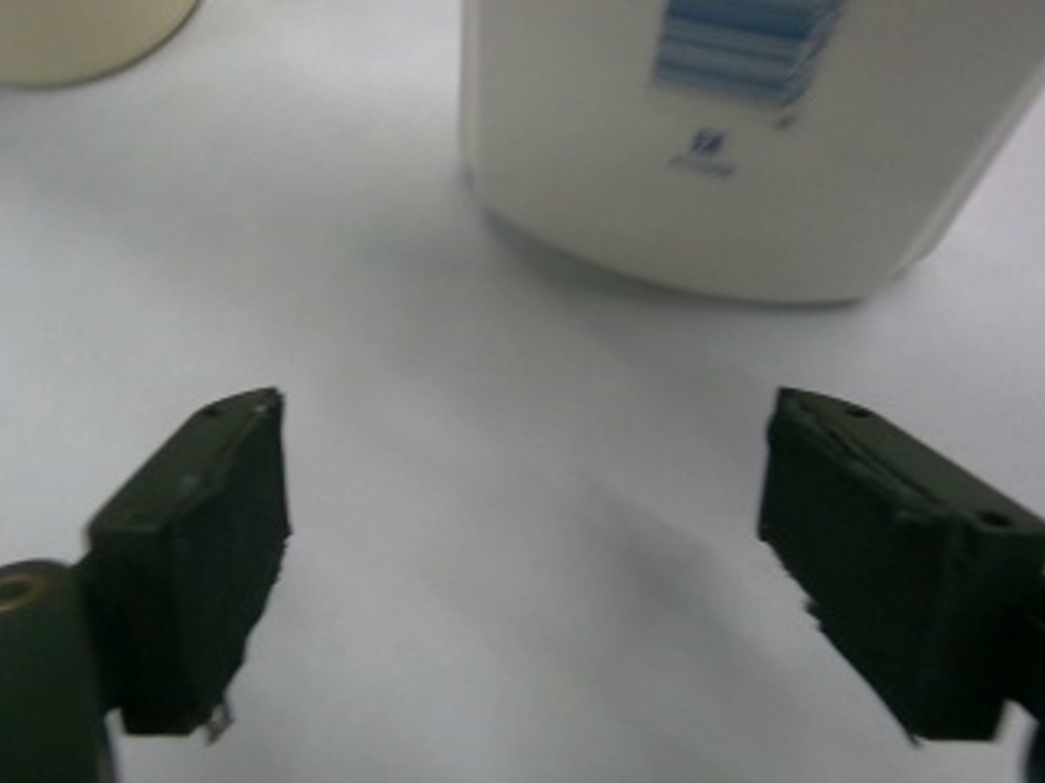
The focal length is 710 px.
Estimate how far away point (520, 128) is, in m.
0.135
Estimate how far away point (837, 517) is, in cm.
8.1
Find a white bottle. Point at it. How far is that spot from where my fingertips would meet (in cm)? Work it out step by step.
Where the fingertips would meet: pixel (518, 432), depth ≈ 11.2 cm
White bottle: pixel (739, 145), depth ≈ 11.5 cm
Forward = object depth - fingertip depth = 11.5 - 11.2 = 0.3 cm
Right of the fingertips ≈ 3.6 cm
Down from the fingertips ≈ -4.6 cm
Total distance = √(forward² + right² + down²) = √(0.3² + 3.6² + (-4.6)²) = 5.8 cm
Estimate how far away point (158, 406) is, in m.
0.148
